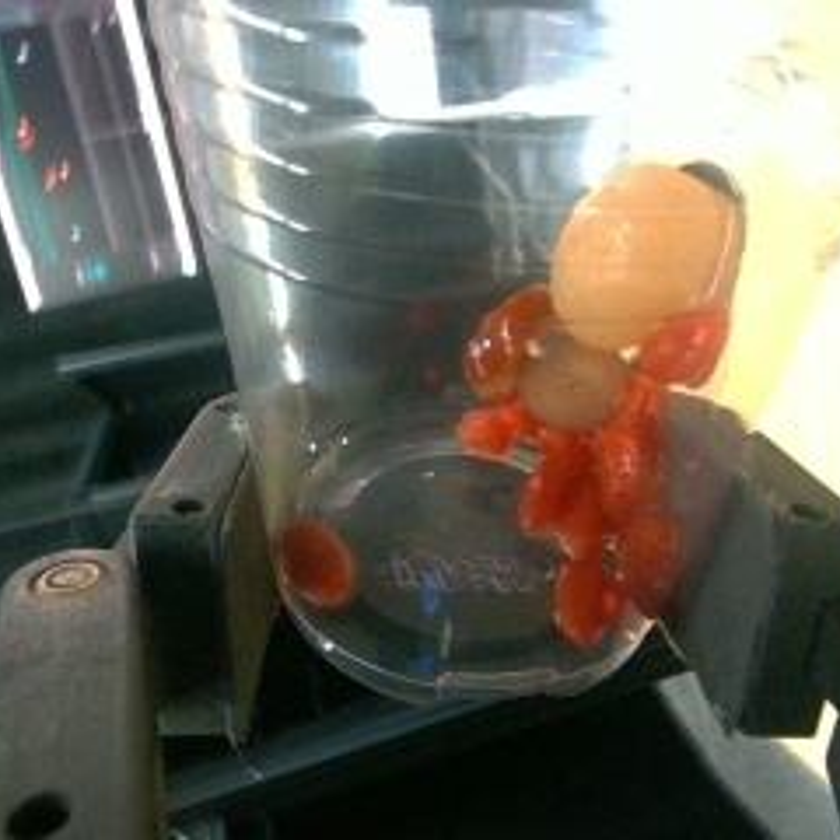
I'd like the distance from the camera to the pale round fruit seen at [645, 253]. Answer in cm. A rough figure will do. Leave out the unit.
6
